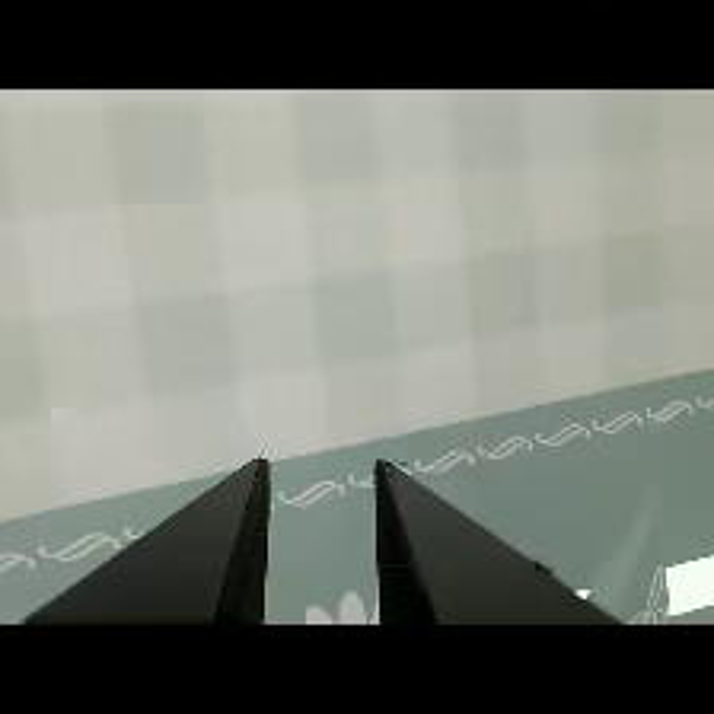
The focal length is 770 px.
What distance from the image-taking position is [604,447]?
406 mm

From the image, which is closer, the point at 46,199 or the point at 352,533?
the point at 46,199

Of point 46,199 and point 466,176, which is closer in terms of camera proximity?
point 46,199

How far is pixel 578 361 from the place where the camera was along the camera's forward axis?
39.4cm

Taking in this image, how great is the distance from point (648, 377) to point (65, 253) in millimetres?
300

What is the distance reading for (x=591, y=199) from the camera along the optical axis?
1.258 ft

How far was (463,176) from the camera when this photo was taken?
35.9cm

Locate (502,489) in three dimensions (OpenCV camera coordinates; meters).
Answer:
(0.085, 0.061, 0.387)

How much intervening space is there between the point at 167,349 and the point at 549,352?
0.190 meters

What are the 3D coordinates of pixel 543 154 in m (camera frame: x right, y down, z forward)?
(0.102, -0.104, 0.371)

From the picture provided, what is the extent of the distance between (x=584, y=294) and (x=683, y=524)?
14.9 cm

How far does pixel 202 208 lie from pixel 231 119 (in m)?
0.039

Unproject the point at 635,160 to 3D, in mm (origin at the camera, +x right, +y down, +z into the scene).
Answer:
(154, -106, 389)

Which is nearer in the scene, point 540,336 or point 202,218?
point 202,218

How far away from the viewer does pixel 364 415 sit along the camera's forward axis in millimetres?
356

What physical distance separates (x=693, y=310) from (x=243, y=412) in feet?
0.826

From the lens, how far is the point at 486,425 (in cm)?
37.9

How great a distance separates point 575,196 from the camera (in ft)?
1.247

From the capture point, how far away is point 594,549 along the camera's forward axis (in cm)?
41.2

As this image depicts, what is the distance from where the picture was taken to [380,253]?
0.349m
